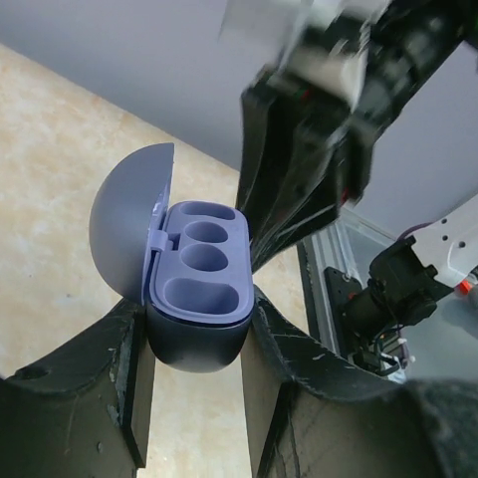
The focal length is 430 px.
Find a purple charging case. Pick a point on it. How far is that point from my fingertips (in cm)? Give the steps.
Where the fingertips would meet: pixel (196, 295), depth ≈ 14.9 cm
Purple charging case: pixel (169, 251), depth ≈ 11.9 cm
Forward = object depth − fingertip depth = 11.9 − 14.9 = -3.0 cm
Right of the fingertips ≈ -0.7 cm
Down from the fingertips ≈ -1.6 cm
Total distance = √(forward² + right² + down²) = √((-3.0)² + (-0.7)² + (-1.6)²) = 3.5 cm
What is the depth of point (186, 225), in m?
0.129
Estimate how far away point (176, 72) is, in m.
0.704
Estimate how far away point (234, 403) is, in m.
0.428
